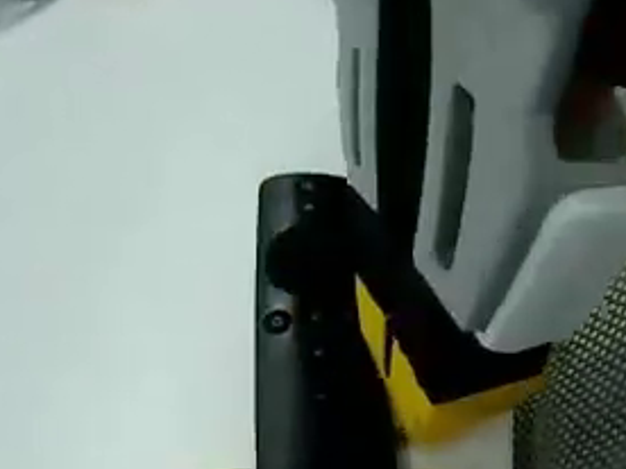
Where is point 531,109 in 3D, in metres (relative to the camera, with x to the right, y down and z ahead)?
(0.023, -0.013, 0.045)

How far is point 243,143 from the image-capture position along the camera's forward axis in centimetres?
22.3

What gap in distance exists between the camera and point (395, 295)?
106mm

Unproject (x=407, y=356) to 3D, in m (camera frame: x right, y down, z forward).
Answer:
(0.019, 0.025, 0.094)

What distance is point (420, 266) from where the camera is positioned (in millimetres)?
79

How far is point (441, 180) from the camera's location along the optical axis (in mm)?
68

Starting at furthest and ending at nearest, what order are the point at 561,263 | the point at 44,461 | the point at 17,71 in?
the point at 17,71
the point at 44,461
the point at 561,263

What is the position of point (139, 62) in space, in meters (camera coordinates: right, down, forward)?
(-0.118, -0.116, 0.293)

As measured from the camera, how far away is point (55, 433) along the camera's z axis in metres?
0.131

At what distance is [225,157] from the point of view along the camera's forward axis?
0.218 metres

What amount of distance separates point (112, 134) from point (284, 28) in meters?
0.147

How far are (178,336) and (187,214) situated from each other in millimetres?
58

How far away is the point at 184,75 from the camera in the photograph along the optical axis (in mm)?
274

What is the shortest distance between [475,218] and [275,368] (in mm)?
84

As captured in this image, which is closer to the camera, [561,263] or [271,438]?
[561,263]

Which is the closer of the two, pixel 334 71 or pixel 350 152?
pixel 350 152

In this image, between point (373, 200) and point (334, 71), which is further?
point (334, 71)

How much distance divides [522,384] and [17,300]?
7.15 inches

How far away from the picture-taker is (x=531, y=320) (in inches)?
2.42

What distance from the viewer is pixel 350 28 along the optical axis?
0.096 meters

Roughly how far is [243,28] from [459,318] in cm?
30.4

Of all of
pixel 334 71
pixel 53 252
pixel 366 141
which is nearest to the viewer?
pixel 366 141

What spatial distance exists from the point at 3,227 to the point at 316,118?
0.540ft
